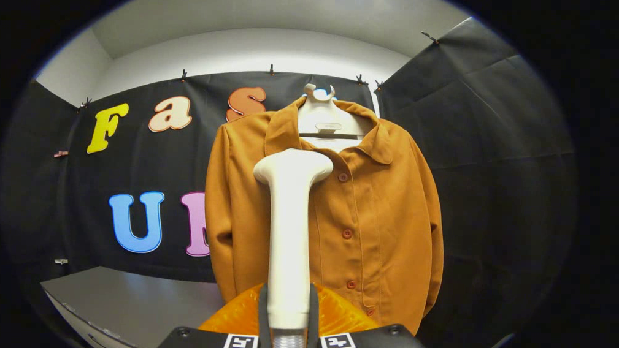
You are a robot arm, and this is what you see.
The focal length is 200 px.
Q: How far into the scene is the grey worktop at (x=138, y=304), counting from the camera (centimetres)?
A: Around 18.7 cm
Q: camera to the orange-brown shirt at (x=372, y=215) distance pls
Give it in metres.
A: Around 0.313 m
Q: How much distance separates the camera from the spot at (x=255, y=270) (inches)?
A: Around 9.9 in
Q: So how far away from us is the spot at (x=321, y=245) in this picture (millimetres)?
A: Around 286 mm
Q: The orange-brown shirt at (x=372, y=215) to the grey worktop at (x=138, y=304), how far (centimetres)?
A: Around 48.2 cm
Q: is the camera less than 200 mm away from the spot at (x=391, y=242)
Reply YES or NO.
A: NO
